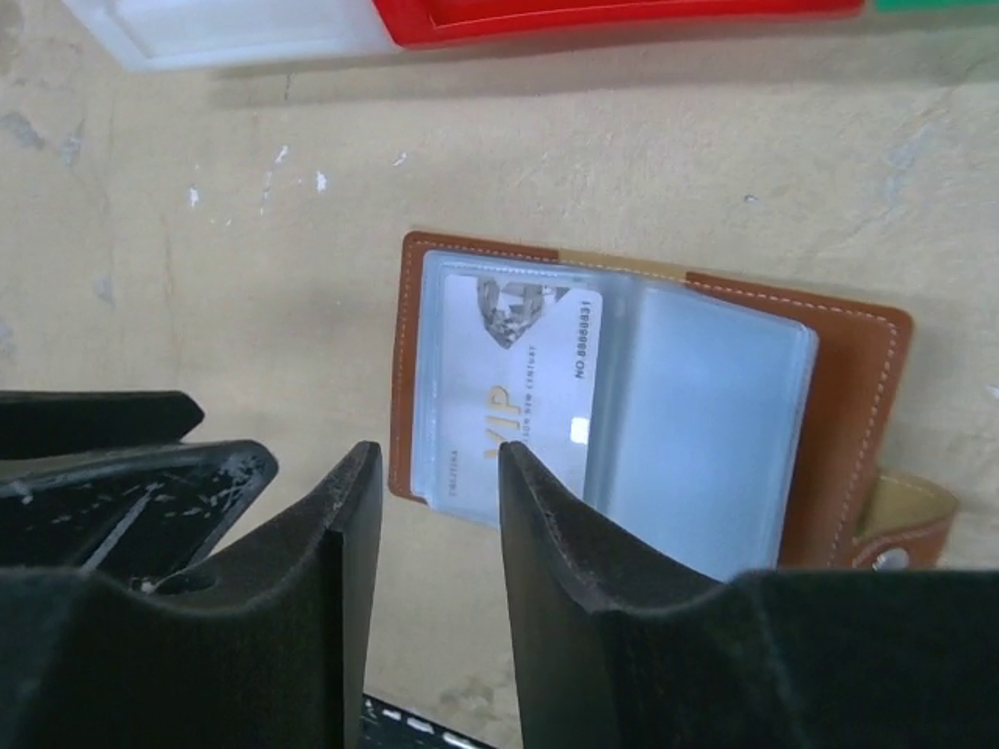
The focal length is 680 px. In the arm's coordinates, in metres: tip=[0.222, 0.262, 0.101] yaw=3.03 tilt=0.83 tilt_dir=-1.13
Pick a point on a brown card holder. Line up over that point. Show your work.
Brown card holder: at (868, 514)
Where the gripper would land: (566, 386)
Offset right in the picture: about 0.087 m
Offset up in the picture: about -0.029 m
Picture right, in the arm's axes = (cos(yaw), sin(yaw)) = (cos(3.03), sin(3.03)) = (-0.994, 0.111)
Picture up, in the arm's axes = (-sin(yaw), cos(yaw)) = (-0.111, -0.994)
Move = offset right * picture right + offset up * picture up = 0.087 * (-0.994, 0.111) + (-0.029) * (-0.111, -0.994) = (-0.083, 0.038) m
Goal = tip + move = (0.222, 0.262) + (-0.083, 0.038) = (0.139, 0.300) m
Length of the move = sqrt((-0.083)^2 + 0.038^2) = 0.091 m
Lined up already (within 0.02 m)? 0.091 >= 0.02, so no
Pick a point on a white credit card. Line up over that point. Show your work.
White credit card: at (519, 320)
Where the gripper would land: (566, 386)
Offset right in the picture: about -0.015 m
Offset up in the picture: about 0.020 m
Picture right, in the arm's axes = (cos(yaw), sin(yaw)) = (cos(3.03), sin(3.03)) = (-0.994, 0.111)
Picture up, in the arm's axes = (-sin(yaw), cos(yaw)) = (-0.111, -0.994)
Move = offset right * picture right + offset up * picture up = -0.015 * (-0.994, 0.111) + 0.020 * (-0.111, -0.994) = (0.013, -0.022) m
Goal = tip + move = (0.222, 0.262) + (0.013, -0.022) = (0.235, 0.240) m
Length of the move = sqrt(0.013^2 + (-0.022)^2) = 0.026 m
Lined up already (within 0.02 m)? 0.026 >= 0.02, so no
